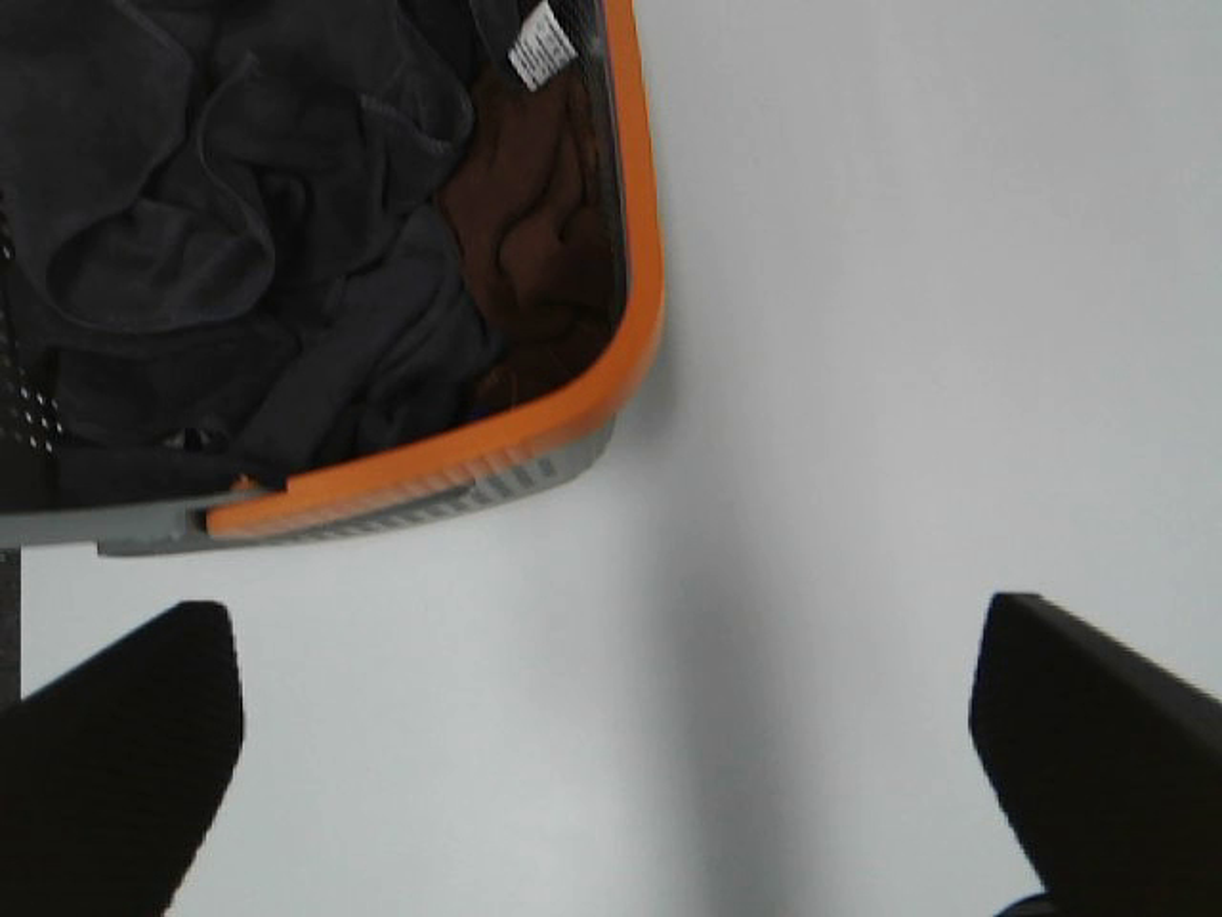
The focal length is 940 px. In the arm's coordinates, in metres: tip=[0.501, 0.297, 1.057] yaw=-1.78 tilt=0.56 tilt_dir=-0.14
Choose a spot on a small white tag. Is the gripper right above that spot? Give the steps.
Small white tag: at (545, 42)
Spot straight below the gripper: (616, 618)
Error right in the picture ≈ -0.034 m
Error up in the picture ≈ 0.241 m
Picture right, in the arm's axes = (cos(yaw), sin(yaw)) = (cos(-1.78), sin(-1.78)) = (-0.208, -0.978)
Picture up, in the arm's axes = (-sin(yaw), cos(yaw)) = (0.978, -0.208)
Move = error right × picture right + error up × picture up = -0.034 × (-0.208, -0.978) + 0.241 × (0.978, -0.208) = (0.243, -0.017) m
New position = tip + move = (0.501, 0.297) + (0.243, -0.017) = (0.744, 0.280) m
Distance to move = √(0.243² + (-0.017)²) = 0.244 m
Lined up (within 0.02 m)? 0.244 ≥ 0.02, so no
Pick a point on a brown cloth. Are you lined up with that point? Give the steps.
Brown cloth: at (545, 230)
Spot straight below the gripper: (616, 618)
Error right in the picture ≈ -0.030 m
Error up in the picture ≈ 0.151 m
Picture right, in the arm's axes = (cos(yaw), sin(yaw)) = (cos(-1.78), sin(-1.78)) = (-0.208, -0.978)
Picture up, in the arm's axes = (-sin(yaw), cos(yaw)) = (0.978, -0.208)
Move = error right × picture right + error up × picture up = -0.030 × (-0.208, -0.978) + 0.151 × (0.978, -0.208) = (0.154, -0.002) m
New position = tip + move = (0.501, 0.297) + (0.154, -0.002) = (0.655, 0.295) m
Distance to move = √(0.154² + (-0.002)²) = 0.154 m
Lined up (within 0.02 m)? 0.154 ≥ 0.02, so no
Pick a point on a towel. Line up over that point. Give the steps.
Towel: at (231, 251)
Spot straight below the gripper: (616, 618)
Error right in the picture ≈ -0.169 m
Error up in the picture ≈ 0.154 m
Picture right, in the arm's axes = (cos(yaw), sin(yaw)) = (cos(-1.78), sin(-1.78)) = (-0.208, -0.978)
Picture up, in the arm's axes = (-sin(yaw), cos(yaw)) = (0.978, -0.208)
Move = error right × picture right + error up × picture up = -0.169 × (-0.208, -0.978) + 0.154 × (0.978, -0.208) = (0.186, 0.133) m
New position = tip + move = (0.501, 0.297) + (0.186, 0.133) = (0.687, 0.430) m
Distance to move = √(0.186² + 0.133²) = 0.229 m
Lined up before the move (within 0.02 m)? 0.229 ≥ 0.02, so no
